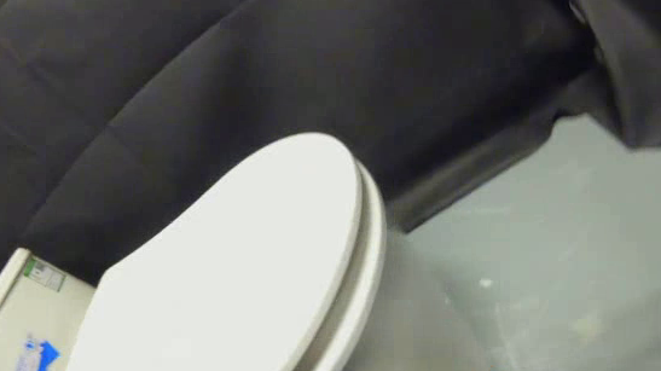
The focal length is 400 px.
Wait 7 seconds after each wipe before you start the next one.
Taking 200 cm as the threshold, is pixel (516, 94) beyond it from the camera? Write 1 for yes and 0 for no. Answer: 0
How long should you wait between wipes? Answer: 7 seconds.
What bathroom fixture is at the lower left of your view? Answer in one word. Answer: Toilet
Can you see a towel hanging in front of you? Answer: No, there is no towel in view.
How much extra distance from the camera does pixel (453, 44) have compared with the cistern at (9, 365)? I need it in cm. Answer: 36.4 cm
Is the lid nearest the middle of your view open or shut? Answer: Shut.
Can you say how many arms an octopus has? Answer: An octopus has eight arms.
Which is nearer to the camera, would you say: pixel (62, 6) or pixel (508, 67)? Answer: pixel (62, 6)
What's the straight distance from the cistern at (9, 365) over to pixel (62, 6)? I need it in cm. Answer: 64.7 cm
